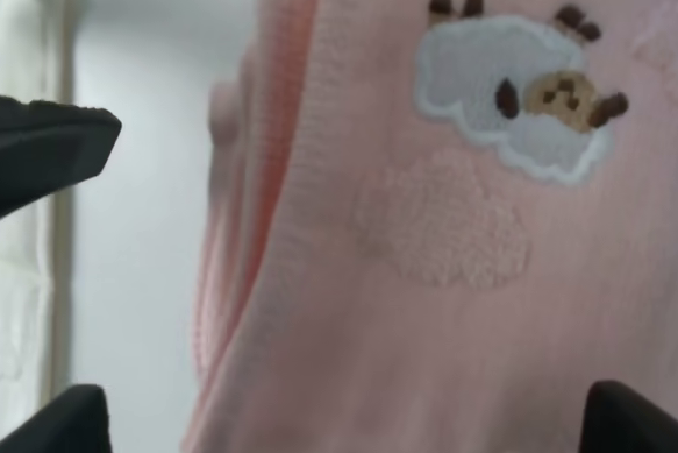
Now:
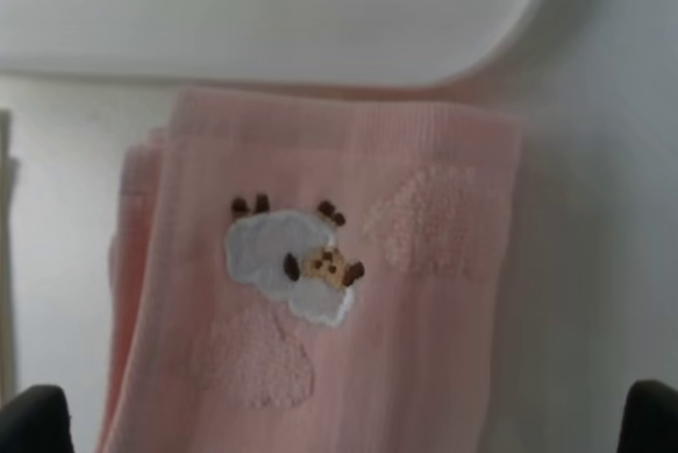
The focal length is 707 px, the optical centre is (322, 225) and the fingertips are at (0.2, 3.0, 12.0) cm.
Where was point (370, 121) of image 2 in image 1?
out of view
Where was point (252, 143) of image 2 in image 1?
out of view
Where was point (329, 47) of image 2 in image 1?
out of view
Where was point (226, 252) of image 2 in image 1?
[416, 70]
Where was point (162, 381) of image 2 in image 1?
[318, 239]
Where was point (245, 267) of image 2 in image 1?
[441, 94]
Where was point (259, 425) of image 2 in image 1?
[444, 307]
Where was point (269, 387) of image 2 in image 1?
[462, 258]
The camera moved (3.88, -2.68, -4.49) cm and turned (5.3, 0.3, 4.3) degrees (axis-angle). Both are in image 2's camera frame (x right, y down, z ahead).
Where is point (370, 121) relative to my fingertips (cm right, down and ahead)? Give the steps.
In image 1: out of view, so can't triangulate
Depth by eye ≈ 17.6 cm
Right of the camera = (x - centre x) * depth / focal length = (370 - 322) * 17.6 / 707 = 1.2 cm
Down from the camera = (y - centre y) * depth / focal length = (121 - 225) * 17.6 / 707 = -2.6 cm
From the fingertips = (right, down, depth) - fingertips = (1.2, -2.6, 17.6) - (0.2, 3.0, 12.0) = (1.0, -5.6, 5.6) cm
Would the fingertips close on that exact spot? no
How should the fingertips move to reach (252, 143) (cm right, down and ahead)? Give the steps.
In image 1: out of view, so can't triangulate
Depth by eye ≈ 18.5 cm
Right of the camera = (x - centre x) * depth / focal length = (252 - 322) * 18.5 / 707 = -1.8 cm
Down from the camera = (y - centre y) * depth / focal length = (143 - 225) * 18.5 / 707 = -2.1 cm
From the fingertips = (right, down, depth) - fingertips = (-1.8, -2.1, 18.5) - (0.2, 3.0, 12.0) = (-2.0, -5.1, 6.5) cm
Would the fingertips close on that exact spot? no
